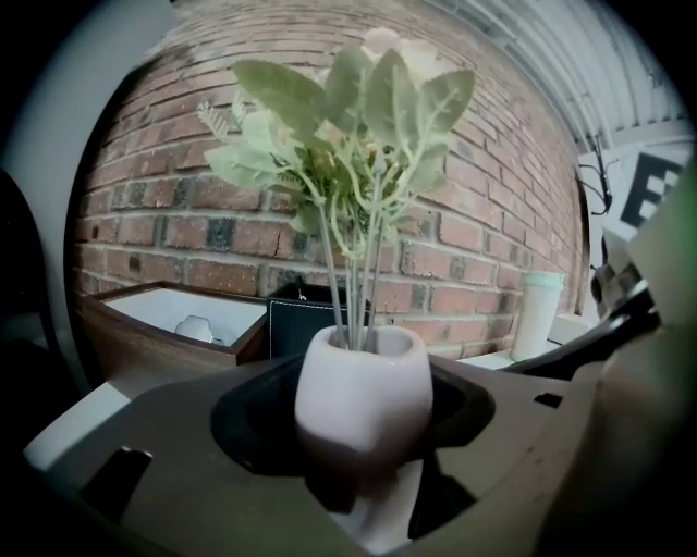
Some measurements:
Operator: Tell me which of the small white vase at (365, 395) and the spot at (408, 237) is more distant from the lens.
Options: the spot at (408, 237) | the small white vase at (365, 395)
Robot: the spot at (408, 237)
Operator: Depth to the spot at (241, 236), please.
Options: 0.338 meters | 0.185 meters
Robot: 0.185 meters
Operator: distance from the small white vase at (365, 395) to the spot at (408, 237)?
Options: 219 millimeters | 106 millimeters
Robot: 219 millimeters
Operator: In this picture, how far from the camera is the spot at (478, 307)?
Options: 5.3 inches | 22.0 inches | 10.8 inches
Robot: 10.8 inches
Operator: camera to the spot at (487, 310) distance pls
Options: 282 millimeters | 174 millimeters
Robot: 282 millimeters
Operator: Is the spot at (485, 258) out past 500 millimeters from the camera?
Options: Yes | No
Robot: No
